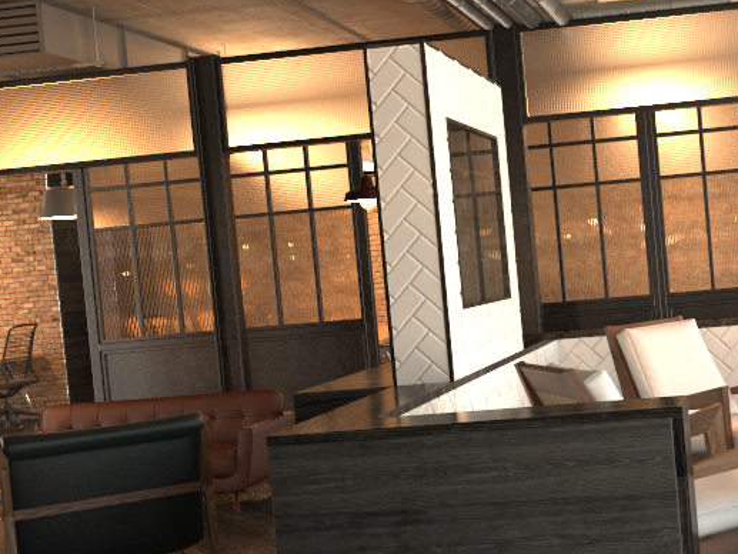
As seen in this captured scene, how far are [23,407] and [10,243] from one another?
70.8 inches

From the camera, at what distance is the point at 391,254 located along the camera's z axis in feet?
15.1

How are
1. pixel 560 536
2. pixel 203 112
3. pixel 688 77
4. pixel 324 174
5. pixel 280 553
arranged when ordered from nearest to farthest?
1. pixel 560 536
2. pixel 280 553
3. pixel 688 77
4. pixel 203 112
5. pixel 324 174

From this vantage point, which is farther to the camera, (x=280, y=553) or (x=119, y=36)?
(x=119, y=36)

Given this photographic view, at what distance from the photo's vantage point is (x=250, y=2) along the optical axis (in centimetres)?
818

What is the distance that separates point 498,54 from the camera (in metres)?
7.50

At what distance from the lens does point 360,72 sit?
780 cm

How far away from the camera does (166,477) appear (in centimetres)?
482

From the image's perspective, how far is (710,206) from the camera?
811 centimetres

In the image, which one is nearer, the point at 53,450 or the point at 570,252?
the point at 53,450

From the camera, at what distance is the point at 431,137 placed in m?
4.52

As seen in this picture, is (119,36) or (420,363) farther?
(119,36)

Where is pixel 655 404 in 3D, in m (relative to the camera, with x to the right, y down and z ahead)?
(0.79, 0.35, 3.20)

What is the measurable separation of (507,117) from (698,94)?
47.7 inches

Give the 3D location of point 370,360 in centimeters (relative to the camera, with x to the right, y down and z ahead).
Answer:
(4, 61, 892)

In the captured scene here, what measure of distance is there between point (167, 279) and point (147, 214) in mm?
502

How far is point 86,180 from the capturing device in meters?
9.60

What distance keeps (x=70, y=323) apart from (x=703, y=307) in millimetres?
8127

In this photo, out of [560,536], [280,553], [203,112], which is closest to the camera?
[560,536]

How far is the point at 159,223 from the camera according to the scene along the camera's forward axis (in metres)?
9.42

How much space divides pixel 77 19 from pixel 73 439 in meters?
4.20

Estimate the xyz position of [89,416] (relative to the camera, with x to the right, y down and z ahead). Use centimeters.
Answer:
(-160, 83, 764)

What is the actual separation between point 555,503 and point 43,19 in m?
5.58
